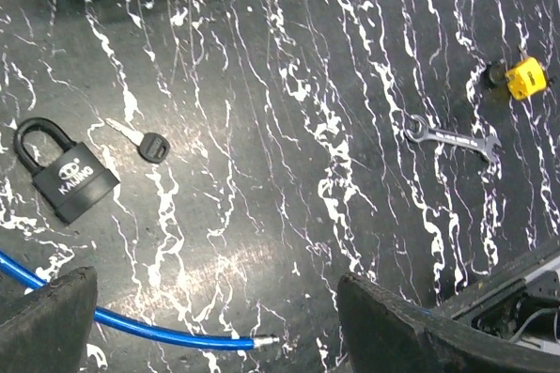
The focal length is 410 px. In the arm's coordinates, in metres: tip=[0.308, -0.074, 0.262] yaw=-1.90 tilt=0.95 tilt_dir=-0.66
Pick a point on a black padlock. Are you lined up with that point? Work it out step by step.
Black padlock: at (70, 178)
Going straight down, the gripper lands at: (108, 247)
Error right in the image ≈ -0.035 m
Error up in the image ≈ 0.059 m
Image right, in the arm's axes = (cos(yaw), sin(yaw)) = (cos(-1.90), sin(-1.90)) = (-0.323, -0.946)
Image up, in the arm's axes = (-sin(yaw), cos(yaw)) = (0.946, -0.323)
Move = error right · image right + error up · image up = -0.035 · (-0.323, -0.946) + 0.059 · (0.946, -0.323) = (0.067, 0.014) m
Target = tip + move = (0.308, -0.074) + (0.067, 0.014) = (0.375, -0.060) m
Length of the move = √(0.067² + 0.014²) = 0.068 m
Lined up (within 0.02 m)? 0.068 ≥ 0.02, so no
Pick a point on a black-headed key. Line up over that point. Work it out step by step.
Black-headed key: at (148, 146)
Going straight down, the gripper lands at: (108, 247)
Error right in the image ≈ 0.036 m
Error up in the image ≈ 0.095 m
Image right, in the arm's axes = (cos(yaw), sin(yaw)) = (cos(-1.90), sin(-1.90)) = (-0.323, -0.946)
Image up, in the arm's axes = (-sin(yaw), cos(yaw)) = (0.946, -0.323)
Move = error right · image right + error up · image up = 0.036 · (-0.323, -0.946) + 0.095 · (0.946, -0.323) = (0.078, -0.065) m
Target = tip + move = (0.308, -0.074) + (0.078, -0.065) = (0.386, -0.139) m
Length of the move = √(0.078² + (-0.065)²) = 0.102 m
Lined up before the move (within 0.02 m)? 0.102 ≥ 0.02, so no
